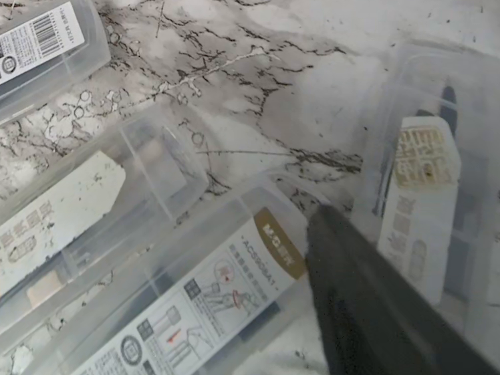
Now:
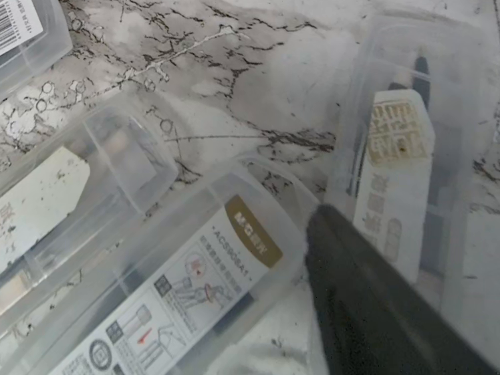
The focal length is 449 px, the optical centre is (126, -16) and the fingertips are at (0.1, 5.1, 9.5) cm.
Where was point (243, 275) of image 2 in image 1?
[270, 285]
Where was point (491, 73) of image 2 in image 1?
out of view
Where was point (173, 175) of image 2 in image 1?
[203, 186]
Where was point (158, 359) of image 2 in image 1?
[185, 359]
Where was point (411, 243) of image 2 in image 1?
[435, 266]
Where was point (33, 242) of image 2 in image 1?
[70, 240]
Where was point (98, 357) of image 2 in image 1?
[129, 352]
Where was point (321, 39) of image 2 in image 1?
[350, 65]
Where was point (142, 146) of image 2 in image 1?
[174, 156]
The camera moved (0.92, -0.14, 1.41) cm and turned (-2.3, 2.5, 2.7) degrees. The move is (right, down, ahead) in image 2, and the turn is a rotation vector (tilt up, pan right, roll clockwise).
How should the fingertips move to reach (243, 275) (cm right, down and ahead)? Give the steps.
Match in image 1: (270, 285)
Lens distortion: small
Without the rotation = (270, 285) rotated by (2.3, -2.5, -2.7) degrees = (258, 249)
Parallax in y = 249 - 275 = -26 px
Pixels from centre = 249 - (-16) = 265 px
Depth = (focal length · move down - pixels from centre · move ahead) / parallax = (449 · (-0.14) - 265 · 1.41) / (-26) = (-62.86 - 373.65) / (-26) = -436.51 / (-26) = 16.8 cm
Right of the camera ≈ 4.4 cm
Down from the camera ≈ 10.2 cm
Offset = (right, down, depth) - fingertips = (4.4, 10.2, 16.8) - (0.1, 5.1, 9.5) = (4.3, 5.1, 7.3) cm
Is that point where the fingertips would close? no
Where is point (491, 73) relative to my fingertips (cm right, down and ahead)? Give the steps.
Match in image 1: out of view, so can't triangulate
Depth by eye ≈ 19.0 cm
Right of the camera ≈ 15.5 cm
Down from the camera ≈ 3.6 cm
Offset = (right, down, depth) - fingertips = (15.5, 3.6, 19.0) - (0.1, 5.1, 9.5) = (15.4, -1.5, 9.5) cm
Is that point where the fingertips would close? no
